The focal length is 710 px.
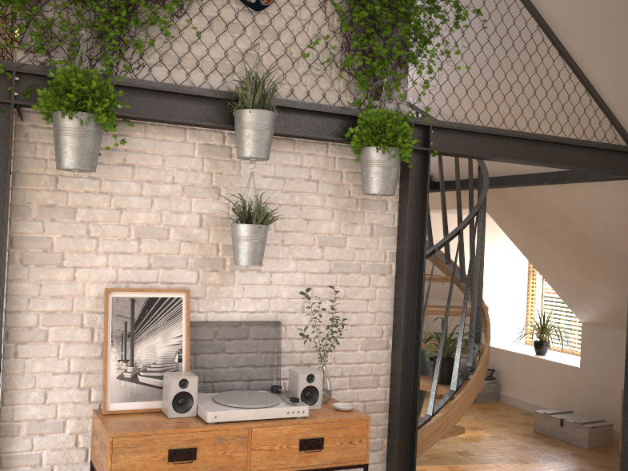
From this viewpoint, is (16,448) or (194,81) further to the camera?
(194,81)

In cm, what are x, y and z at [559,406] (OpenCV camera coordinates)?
(263, 183, 770)

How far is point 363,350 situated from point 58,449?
167 centimetres

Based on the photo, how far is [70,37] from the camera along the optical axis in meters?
3.13

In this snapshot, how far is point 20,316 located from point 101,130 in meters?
0.93

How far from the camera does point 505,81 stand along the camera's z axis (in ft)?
17.0

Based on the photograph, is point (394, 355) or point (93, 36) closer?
point (93, 36)

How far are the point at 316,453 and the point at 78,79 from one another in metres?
2.01

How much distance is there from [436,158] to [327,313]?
3.24 metres

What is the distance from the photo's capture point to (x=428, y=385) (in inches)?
187

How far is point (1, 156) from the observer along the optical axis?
10.2 ft

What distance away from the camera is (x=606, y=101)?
15.4ft

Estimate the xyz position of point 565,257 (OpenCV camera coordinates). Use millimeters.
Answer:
(2314, 199, 6632)

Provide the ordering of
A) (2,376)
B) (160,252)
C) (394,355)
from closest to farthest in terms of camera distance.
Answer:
(2,376) < (160,252) < (394,355)

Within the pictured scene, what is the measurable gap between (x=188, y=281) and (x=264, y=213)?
523 mm

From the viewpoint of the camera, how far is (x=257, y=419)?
326 centimetres

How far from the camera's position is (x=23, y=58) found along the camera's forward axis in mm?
3159

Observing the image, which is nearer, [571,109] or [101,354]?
[101,354]

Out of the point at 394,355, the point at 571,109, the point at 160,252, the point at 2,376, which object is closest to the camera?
the point at 2,376

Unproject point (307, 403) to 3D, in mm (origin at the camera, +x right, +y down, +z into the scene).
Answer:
(-33, 840, 3552)

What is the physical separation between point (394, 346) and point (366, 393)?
1.01 feet

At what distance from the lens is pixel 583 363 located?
7442 mm

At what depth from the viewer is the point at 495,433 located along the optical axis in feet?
23.0
